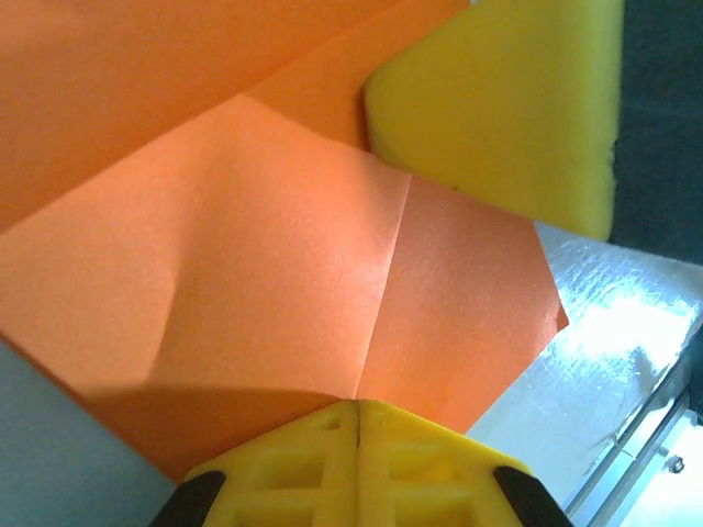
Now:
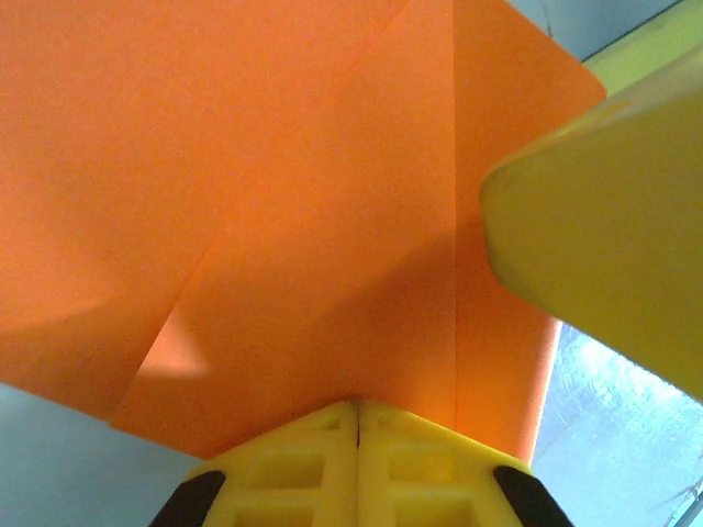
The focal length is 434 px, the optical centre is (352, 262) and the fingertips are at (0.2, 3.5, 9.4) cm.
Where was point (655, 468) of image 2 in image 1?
[581, 416]
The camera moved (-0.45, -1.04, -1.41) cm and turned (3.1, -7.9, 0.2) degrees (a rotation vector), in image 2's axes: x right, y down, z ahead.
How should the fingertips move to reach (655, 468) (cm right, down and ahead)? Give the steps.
Match in image 1: (581, 416)
Lens distortion: small
Corrected for the turn = (581, 416) rotated by (-3.1, 7.9, -0.2) degrees = (671, 457)
Disparity in x = 671 - 655 = 16 px
Pixels from centre = 671 - 352 = 319 px
Depth = (focal length * move right - pixels from centre * move ahead) / disparity = (434 * (-0.45) - 319 * (-1.41)) / 16 = (-195.3 - (-449.79)) / 16 = 254.49 / 16 = 15.9 cm
Right of the camera ≈ 11.3 cm
Down from the camera ≈ 7.6 cm
Offset = (right, down, depth) - fingertips = (11.3, 7.6, 15.9) - (0.2, 3.5, 9.4) = (11.1, 4.1, 6.5) cm
Would closing now pinch that exact spot? no
